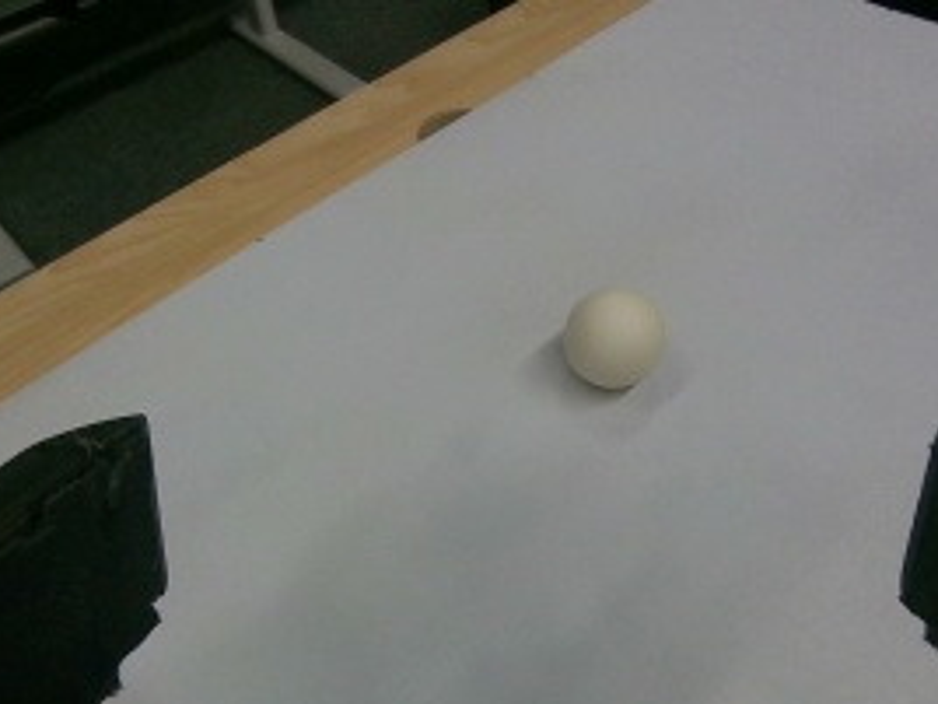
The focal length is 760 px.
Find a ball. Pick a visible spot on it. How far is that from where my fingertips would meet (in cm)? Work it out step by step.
Where the fingertips would meet: pixel (526, 471), depth ~ 11.4 cm
Ball: pixel (614, 323), depth ~ 29.1 cm
Ahead = object depth - fingertip depth = 29.1 - 11.4 = 17.7 cm
Right of the fingertips ~ 4.8 cm
Down from the fingertips ~ -4.4 cm
Distance = sqrt(ahead**2 + right**2 + down**2) = sqrt(17.7**2 + 4.8**2 + (-4.4)**2) = 18.9 cm
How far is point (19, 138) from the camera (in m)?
1.620
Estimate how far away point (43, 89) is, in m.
1.733
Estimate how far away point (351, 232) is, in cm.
38.4
